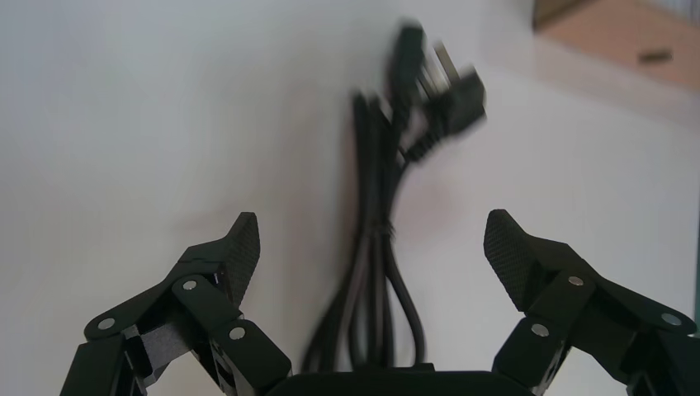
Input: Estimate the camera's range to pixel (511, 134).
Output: 23.5 cm
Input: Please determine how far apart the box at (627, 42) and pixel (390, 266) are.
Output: 21.6 cm
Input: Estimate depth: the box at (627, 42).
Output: 23.1 cm
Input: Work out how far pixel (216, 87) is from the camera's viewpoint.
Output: 17.3 cm
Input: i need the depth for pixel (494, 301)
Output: 23.0 cm
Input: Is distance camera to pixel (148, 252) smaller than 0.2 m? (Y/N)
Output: Y
